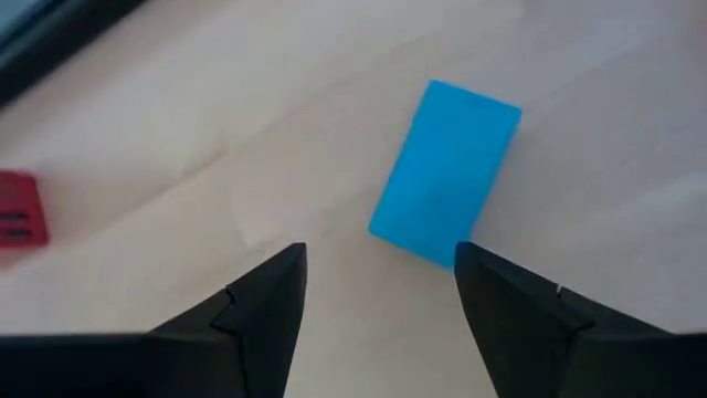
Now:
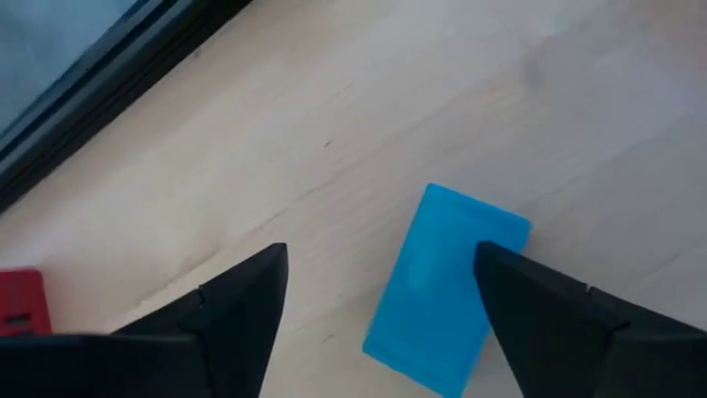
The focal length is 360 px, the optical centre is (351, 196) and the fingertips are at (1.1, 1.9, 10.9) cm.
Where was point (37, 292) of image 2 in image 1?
[31, 195]
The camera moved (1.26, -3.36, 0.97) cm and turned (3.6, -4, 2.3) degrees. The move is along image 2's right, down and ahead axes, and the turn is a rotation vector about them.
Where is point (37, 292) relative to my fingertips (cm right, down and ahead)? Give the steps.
Match in image 1: (31, 195)
Lens distortion: small
With the camera's turn undone = (31, 195) rotated by (-3.6, 4, -2.3) degrees = (73, 229)
Parallax in y = 229 - 292 = -63 px
Pixels from centre = 229 - 196 = 33 px
Depth = (focal length * move down - pixels from centre * move ahead) / parallax = (360 * (-3.36) - 33 * 0.97) / (-63) = (-1209.6 - 32.01) / (-63) = -1241.61 / (-63) = 19.7 cm
Right of the camera ≈ -17.5 cm
Down from the camera ≈ 5.3 cm
Offset = (right, down, depth) - fingertips = (-17.5, 5.3, 19.7) - (1.1, 1.9, 10.9) = (-18.6, 3.4, 8.8) cm
If I closed now, would that point be between the fingertips? no
